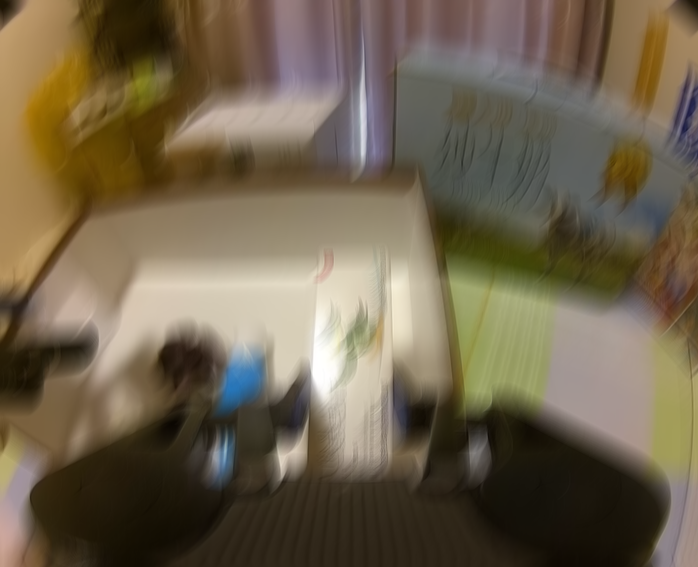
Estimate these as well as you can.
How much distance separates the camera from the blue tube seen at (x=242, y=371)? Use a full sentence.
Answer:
The distance between the lens and the blue tube seen at (x=242, y=371) is 0.241 metres.
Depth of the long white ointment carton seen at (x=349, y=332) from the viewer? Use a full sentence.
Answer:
The long white ointment carton seen at (x=349, y=332) has a depth from the camera of 0.140 metres.
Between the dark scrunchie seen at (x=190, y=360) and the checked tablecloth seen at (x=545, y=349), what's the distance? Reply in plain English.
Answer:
Straight-line distance, the dark scrunchie seen at (x=190, y=360) to the checked tablecloth seen at (x=545, y=349): 0.313 metres.
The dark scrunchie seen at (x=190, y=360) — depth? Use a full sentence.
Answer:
From where the picture was taken, the dark scrunchie seen at (x=190, y=360) is about 0.233 metres away.
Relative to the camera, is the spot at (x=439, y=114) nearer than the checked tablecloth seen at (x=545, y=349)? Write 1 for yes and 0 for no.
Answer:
1
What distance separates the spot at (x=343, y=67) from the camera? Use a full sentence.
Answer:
Looking through the camera, the spot at (x=343, y=67) is about 1.009 metres away.
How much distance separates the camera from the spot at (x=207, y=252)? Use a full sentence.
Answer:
Relative to the camera, the spot at (x=207, y=252) sits at a depth of 0.313 metres.
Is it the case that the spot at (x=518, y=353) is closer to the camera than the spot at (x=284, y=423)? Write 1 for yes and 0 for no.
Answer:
0
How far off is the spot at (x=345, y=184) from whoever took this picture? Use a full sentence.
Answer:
The range from the camera to the spot at (x=345, y=184) is 0.248 metres.
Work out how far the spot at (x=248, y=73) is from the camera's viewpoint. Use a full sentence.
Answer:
The spot at (x=248, y=73) lies at roughly 1.149 metres from the camera.
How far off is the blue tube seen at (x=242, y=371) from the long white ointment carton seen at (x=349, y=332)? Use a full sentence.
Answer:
The real-world distance between the long white ointment carton seen at (x=349, y=332) and the blue tube seen at (x=242, y=371) is approximately 0.137 metres.
